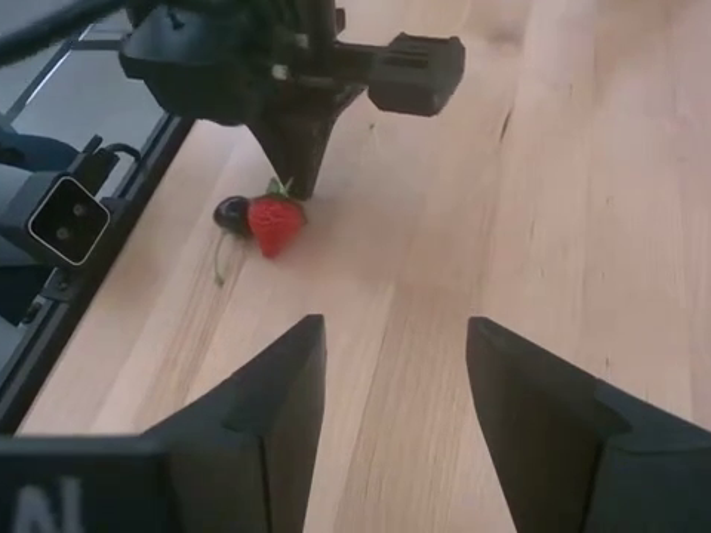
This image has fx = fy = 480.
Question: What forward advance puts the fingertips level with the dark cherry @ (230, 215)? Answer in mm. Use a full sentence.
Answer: Depth-wise, along the approach, the dark cherry @ (230, 215) lies in front of the fingers by 187 mm.

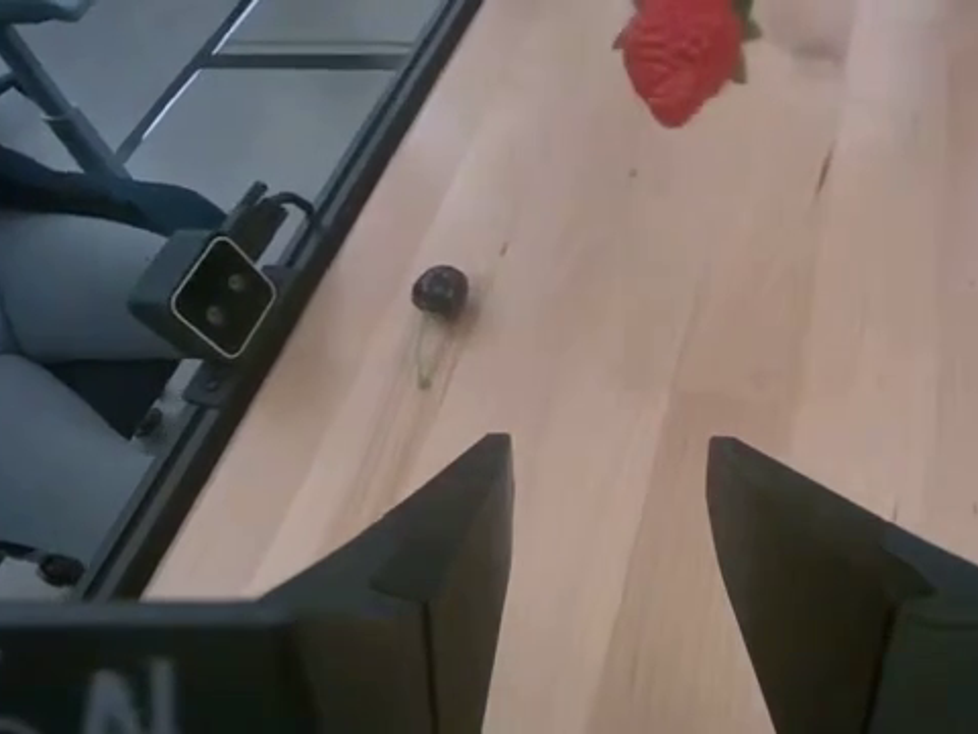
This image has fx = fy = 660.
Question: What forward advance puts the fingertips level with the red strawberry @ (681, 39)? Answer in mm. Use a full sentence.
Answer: Depth-wise, along the approach, the red strawberry @ (681, 39) lies in front of the fingers by 96 mm.

